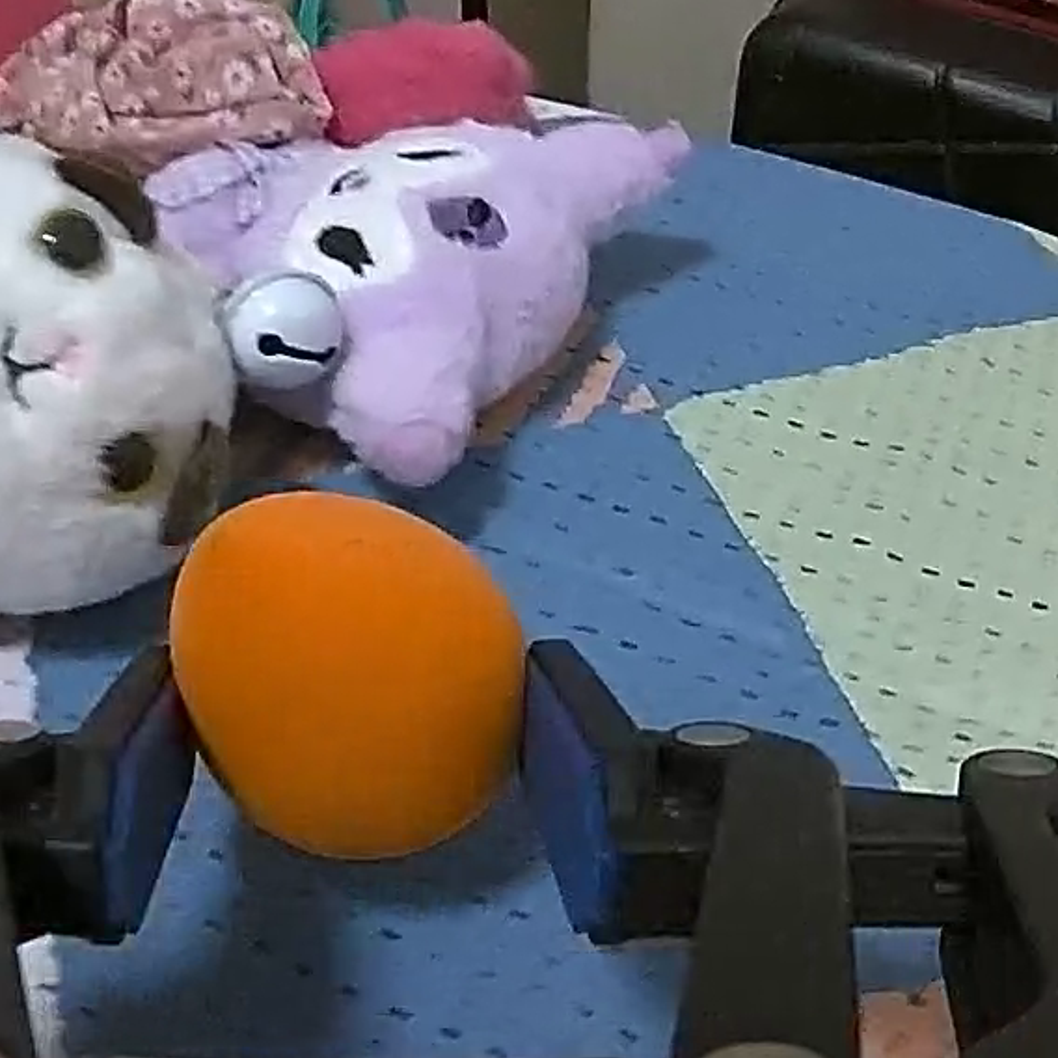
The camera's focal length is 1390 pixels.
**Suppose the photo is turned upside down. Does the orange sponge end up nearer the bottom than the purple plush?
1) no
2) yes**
1

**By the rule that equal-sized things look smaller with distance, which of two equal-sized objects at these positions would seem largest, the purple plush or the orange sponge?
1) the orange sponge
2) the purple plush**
1

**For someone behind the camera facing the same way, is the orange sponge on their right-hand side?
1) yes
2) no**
2

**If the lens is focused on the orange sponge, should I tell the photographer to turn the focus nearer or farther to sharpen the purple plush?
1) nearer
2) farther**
2

